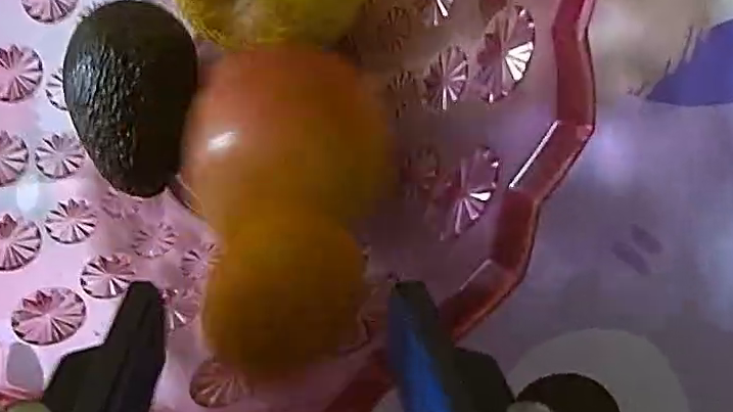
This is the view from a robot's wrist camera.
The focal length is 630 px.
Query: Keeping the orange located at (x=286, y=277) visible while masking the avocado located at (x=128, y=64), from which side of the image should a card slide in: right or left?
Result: left
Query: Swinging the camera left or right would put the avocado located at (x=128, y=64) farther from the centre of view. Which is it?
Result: right
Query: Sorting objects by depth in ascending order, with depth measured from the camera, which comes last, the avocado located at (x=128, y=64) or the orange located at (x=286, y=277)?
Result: the avocado
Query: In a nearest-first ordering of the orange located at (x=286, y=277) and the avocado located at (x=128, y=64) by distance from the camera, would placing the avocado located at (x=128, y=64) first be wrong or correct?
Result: wrong
